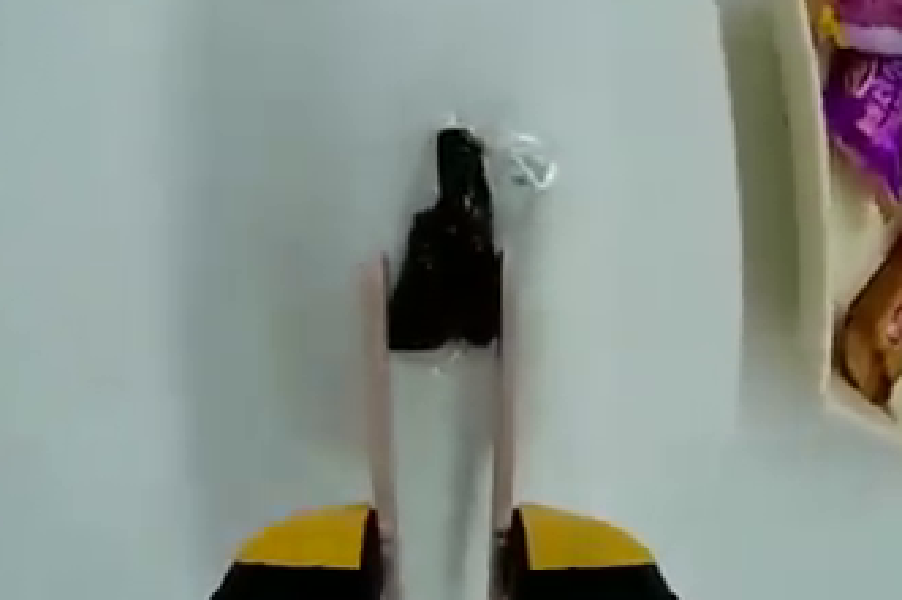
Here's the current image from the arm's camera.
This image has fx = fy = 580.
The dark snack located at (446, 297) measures 2.0 centimeters across.
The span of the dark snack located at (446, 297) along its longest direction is 4.9 centimeters.
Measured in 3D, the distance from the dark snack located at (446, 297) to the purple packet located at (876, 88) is 12.5 centimeters.
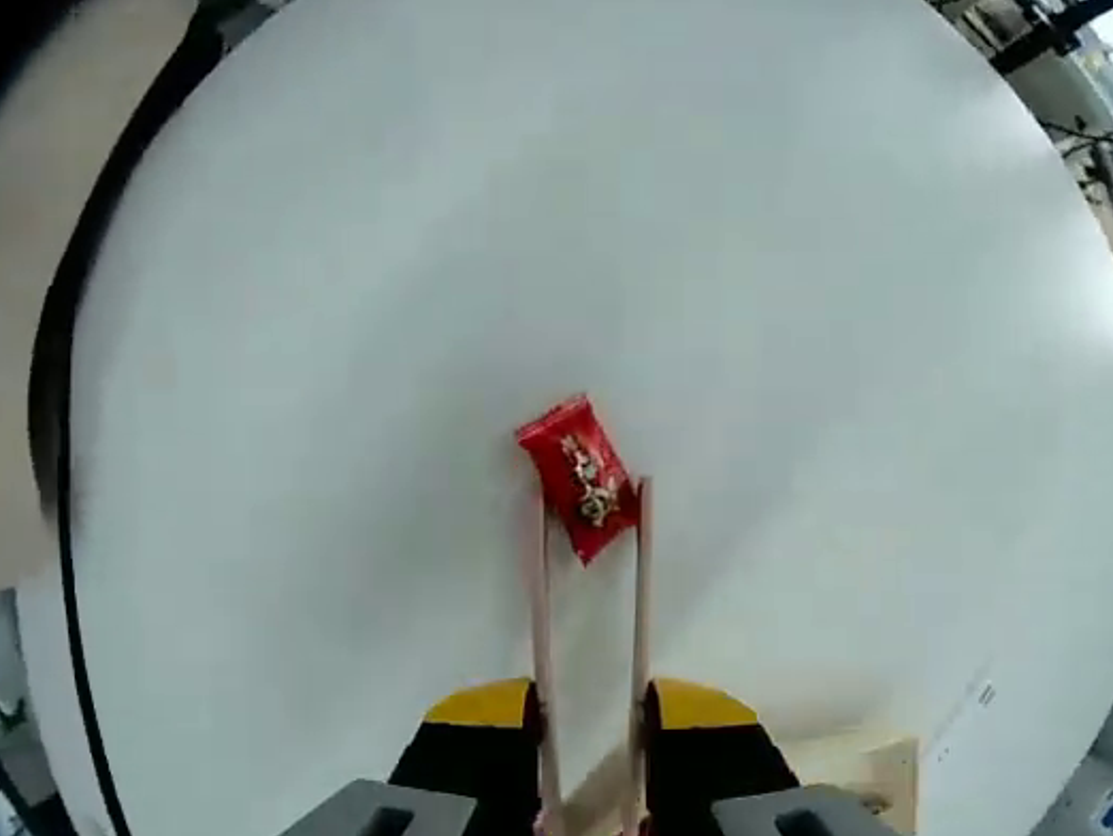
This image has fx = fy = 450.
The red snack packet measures 2.3 centimeters across.
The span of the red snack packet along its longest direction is 4.0 centimeters.
